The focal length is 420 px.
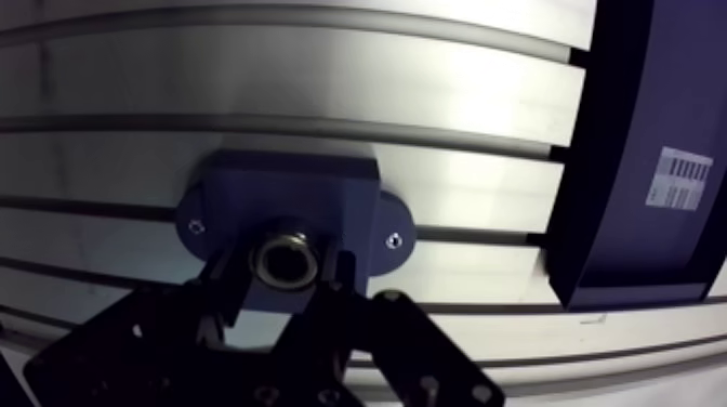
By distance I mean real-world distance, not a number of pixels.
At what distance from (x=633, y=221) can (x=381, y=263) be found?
149 mm

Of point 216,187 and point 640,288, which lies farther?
point 640,288

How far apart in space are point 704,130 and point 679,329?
0.599 feet

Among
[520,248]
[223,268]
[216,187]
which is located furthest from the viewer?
[520,248]

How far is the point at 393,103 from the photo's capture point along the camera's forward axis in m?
0.18

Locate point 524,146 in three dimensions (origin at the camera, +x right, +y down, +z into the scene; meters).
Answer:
(0.083, -0.034, 0.195)

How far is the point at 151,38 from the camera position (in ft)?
0.52

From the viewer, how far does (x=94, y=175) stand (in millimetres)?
188

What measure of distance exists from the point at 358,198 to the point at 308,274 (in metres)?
0.04

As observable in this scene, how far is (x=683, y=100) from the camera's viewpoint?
6.58 inches

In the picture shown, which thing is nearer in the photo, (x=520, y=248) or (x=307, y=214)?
(x=307, y=214)

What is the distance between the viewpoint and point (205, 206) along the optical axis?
0.18m

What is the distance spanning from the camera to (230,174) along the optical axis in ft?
0.54

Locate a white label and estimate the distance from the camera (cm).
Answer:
[676, 179], 18.9 cm

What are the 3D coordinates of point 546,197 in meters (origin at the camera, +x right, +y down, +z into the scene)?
(0.098, -0.009, 0.200)

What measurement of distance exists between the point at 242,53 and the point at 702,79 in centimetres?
23.9

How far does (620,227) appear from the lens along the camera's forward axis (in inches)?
7.99

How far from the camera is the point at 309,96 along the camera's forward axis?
175 millimetres
